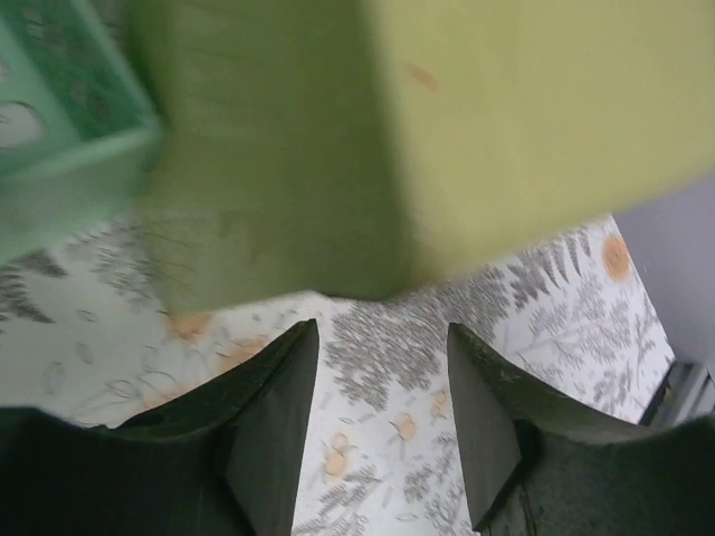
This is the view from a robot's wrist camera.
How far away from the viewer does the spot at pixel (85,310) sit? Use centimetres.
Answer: Depth: 20 centimetres.
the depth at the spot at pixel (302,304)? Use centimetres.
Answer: 25 centimetres or so.
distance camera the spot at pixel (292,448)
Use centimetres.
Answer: Roughly 11 centimetres from the viewpoint.
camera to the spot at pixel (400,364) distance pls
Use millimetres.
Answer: 275 millimetres or so.
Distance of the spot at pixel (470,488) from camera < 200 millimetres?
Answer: Yep
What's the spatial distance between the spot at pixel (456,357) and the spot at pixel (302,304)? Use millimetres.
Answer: That's roughly 131 millimetres.
